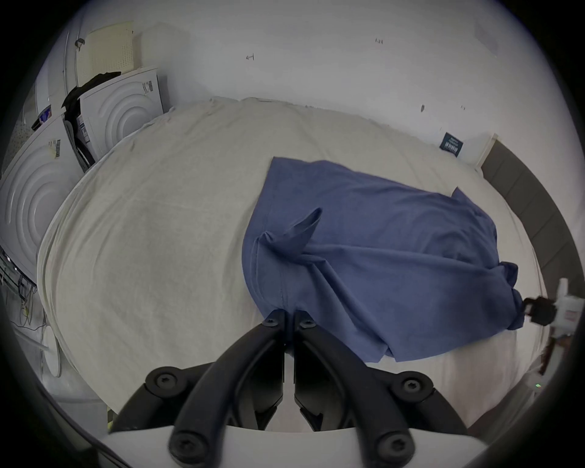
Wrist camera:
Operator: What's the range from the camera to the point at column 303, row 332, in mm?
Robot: 78 millimetres
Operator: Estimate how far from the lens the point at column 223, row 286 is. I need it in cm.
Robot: 17.2 centimetres
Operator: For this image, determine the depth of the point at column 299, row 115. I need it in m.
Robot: 0.527 metres
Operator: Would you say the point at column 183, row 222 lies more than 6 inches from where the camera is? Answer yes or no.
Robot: Yes
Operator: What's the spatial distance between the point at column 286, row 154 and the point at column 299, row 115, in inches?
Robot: 13.2 inches
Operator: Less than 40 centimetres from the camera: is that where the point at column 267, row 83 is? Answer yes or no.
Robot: No
